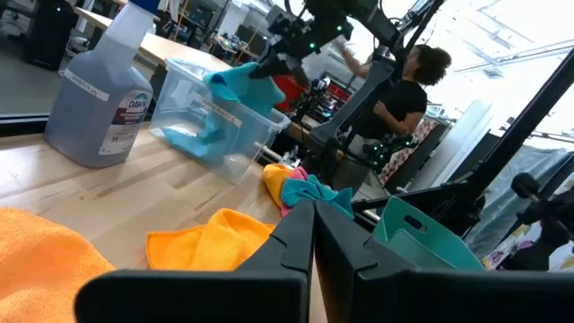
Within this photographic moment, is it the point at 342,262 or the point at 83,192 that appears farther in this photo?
the point at 83,192

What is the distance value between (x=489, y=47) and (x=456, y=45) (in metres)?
0.453

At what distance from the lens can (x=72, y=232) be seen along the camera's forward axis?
0.260 meters

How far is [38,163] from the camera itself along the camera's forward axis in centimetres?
34.4

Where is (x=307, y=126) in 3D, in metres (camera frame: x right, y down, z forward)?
(0.119, -0.246, 1.933)

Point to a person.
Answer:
(404, 90)

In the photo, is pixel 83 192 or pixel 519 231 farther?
pixel 519 231

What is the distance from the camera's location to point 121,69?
0.366m

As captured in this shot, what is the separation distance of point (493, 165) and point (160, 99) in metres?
0.764

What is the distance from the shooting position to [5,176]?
11.95 inches

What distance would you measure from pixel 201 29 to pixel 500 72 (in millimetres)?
4677

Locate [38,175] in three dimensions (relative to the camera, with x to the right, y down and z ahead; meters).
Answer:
(-0.286, 0.013, 0.327)

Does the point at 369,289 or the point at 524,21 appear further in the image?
the point at 524,21

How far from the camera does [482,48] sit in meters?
4.419

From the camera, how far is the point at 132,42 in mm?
362

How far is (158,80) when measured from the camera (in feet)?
5.163

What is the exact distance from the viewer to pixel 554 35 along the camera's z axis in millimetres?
3506

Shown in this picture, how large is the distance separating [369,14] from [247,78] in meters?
0.264
